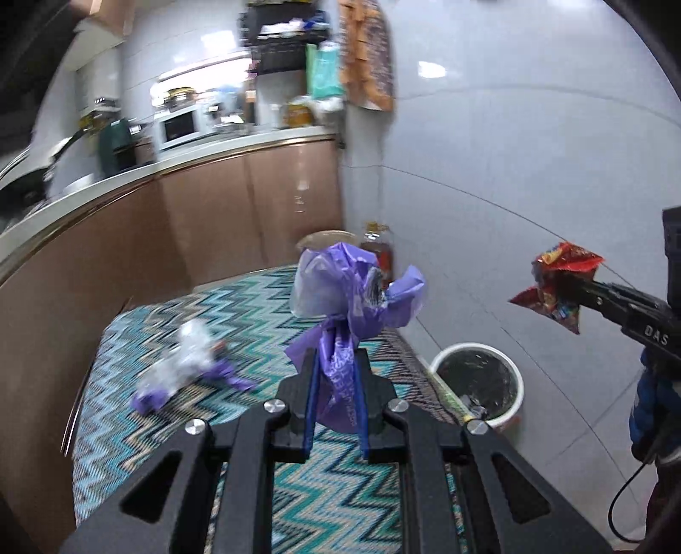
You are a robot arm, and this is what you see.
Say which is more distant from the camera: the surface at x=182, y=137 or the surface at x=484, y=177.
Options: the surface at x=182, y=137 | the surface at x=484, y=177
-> the surface at x=182, y=137
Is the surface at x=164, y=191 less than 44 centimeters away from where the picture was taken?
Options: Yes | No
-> No
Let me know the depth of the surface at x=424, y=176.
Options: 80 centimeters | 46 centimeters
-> 80 centimeters
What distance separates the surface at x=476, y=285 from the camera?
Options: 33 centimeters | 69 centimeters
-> 69 centimeters
